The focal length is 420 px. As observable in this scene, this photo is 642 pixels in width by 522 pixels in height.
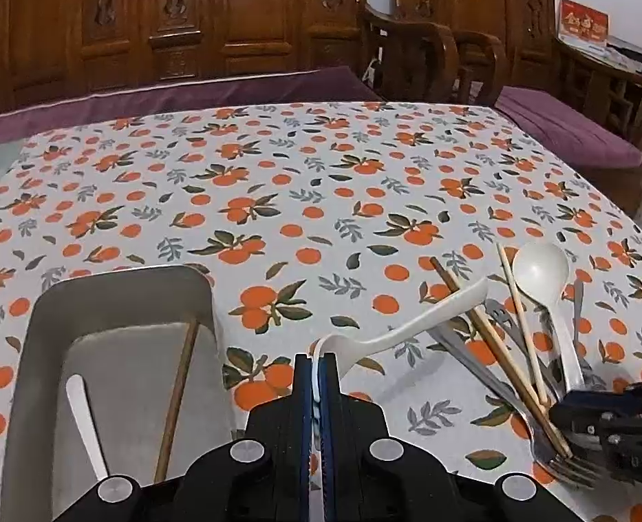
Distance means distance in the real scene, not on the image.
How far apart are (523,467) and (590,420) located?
0.170 ft

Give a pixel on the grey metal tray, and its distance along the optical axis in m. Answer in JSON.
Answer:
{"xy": [41, 344], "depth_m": 0.225}

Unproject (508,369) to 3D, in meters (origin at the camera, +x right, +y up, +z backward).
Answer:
(0.136, -0.079, -0.280)

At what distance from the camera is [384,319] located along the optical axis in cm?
31.6

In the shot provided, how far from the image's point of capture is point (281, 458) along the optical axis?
0.08 meters

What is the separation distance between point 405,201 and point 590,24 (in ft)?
5.33

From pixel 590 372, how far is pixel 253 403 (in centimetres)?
25.9

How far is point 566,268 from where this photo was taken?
357mm

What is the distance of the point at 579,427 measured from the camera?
21.2 cm

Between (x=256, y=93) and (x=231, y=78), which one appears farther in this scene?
(x=231, y=78)

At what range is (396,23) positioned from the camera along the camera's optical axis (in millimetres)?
921

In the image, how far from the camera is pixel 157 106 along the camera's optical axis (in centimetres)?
96.0

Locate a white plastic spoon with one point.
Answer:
(413, 327)

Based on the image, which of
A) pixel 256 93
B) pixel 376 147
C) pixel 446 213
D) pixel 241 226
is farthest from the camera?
pixel 256 93

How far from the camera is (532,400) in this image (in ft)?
0.84

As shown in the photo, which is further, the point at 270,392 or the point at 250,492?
the point at 270,392

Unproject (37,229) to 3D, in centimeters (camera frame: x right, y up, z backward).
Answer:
(-29.9, 3.3, -37.4)

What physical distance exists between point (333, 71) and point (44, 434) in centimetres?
123.2

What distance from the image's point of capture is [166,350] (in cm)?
27.5
